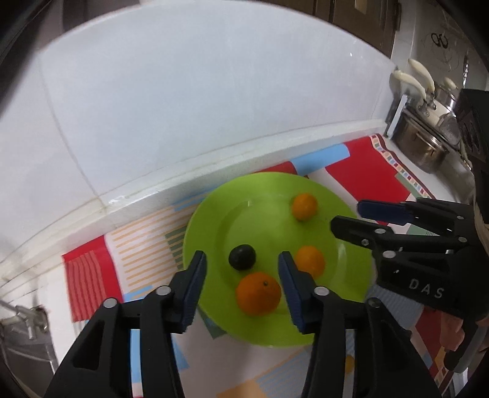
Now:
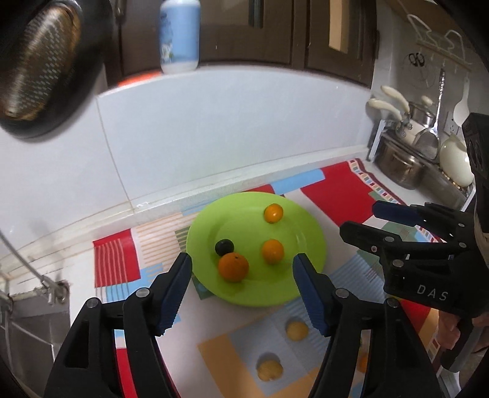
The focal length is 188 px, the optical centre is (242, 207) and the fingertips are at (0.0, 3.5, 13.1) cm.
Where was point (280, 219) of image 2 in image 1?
[314, 215]
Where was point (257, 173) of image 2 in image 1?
[274, 147]
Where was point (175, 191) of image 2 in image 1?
[162, 177]
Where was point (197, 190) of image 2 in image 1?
[192, 174]
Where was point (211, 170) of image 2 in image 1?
[212, 145]
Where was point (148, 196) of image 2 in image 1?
[124, 187]
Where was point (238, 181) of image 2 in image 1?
[250, 158]
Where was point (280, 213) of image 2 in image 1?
[313, 205]
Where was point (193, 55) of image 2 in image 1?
out of view
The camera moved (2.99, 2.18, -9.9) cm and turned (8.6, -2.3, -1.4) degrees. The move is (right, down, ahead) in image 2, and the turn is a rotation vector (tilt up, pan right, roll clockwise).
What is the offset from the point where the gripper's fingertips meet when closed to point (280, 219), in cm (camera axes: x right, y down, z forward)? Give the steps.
Same point in image 1: (314, 215)
Lens distortion: small
Without the rotation = (314, 215) rotated by (-8.6, 2.3, 1.4) degrees = (324, 246)
Disparity in x = 324 − 280 = 44 px
Pixels from centre = 324 − 242 = 82 px
Depth = (focal length × move right − pixels from centre × move ahead) / disparity = (188 × 2.99 − 82 × (-9.9)) / 44 = (562.12 − (-811.8)) / 44 = 1373.92 / 44 = 31.2 cm
Right of the camera = (x − centre x) × depth / focal length = (280 − 242) × 31.2 / 188 = 6.3 cm
Down from the camera = (y − centre y) × depth / focal length = (219 − 207) × 31.2 / 188 = 2.0 cm
Offset = (right, down, depth) − fingertips = (6.3, 2.0, 31.2) − (0.0, 3.5, 13.1) = (6.3, -1.5, 18.1) cm
Between the fingers? no
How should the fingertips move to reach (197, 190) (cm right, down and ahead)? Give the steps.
Same point in image 1: (192, 174)
Lens distortion: too large to triangulate
Estimated depth ≈ 33.1 cm
Right of the camera ≈ -8.1 cm
Down from the camera ≈ -3.1 cm
Offset = (right, down, depth) − fingertips = (-8.1, -3.1, 33.1) − (0.0, 3.5, 13.1) = (-8.1, -6.6, 20.0) cm
Between the fingers? no
